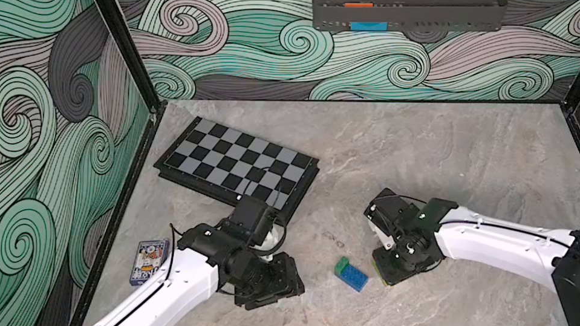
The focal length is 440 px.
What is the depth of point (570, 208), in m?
1.017
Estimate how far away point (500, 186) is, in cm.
105.1
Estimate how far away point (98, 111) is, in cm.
101.6
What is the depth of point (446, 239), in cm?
61.0
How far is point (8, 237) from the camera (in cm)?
73.4
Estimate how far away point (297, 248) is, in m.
0.961
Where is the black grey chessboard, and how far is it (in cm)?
(247, 172), 103.3 cm
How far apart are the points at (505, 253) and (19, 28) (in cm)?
86.0
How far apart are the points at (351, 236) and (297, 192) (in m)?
0.157
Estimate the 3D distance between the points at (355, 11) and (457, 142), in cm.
46.0
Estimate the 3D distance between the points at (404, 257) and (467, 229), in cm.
17.5
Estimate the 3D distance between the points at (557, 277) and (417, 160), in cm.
65.5
